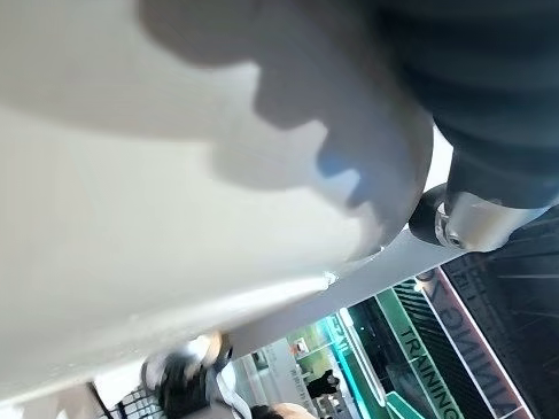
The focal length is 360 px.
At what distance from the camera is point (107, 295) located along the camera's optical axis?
67 mm

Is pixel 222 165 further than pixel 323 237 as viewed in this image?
No

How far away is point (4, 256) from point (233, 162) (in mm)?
37

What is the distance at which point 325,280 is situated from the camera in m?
0.106

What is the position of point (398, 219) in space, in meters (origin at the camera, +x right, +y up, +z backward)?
(0.033, -0.003, -0.098)

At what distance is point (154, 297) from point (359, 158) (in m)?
0.052

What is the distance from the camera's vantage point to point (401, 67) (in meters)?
0.076

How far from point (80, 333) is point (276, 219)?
45mm

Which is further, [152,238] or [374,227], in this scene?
[374,227]

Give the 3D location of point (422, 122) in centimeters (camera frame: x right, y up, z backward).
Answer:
(3.5, 2.1, -8.7)

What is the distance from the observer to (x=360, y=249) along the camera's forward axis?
99mm

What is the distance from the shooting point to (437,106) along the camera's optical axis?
7.7 cm

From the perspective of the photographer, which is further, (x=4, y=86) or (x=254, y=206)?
(x=254, y=206)

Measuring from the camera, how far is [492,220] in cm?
9.0

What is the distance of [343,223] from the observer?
8.9 centimetres

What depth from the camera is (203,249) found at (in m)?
0.072

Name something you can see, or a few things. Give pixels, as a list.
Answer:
- plate (90,152)
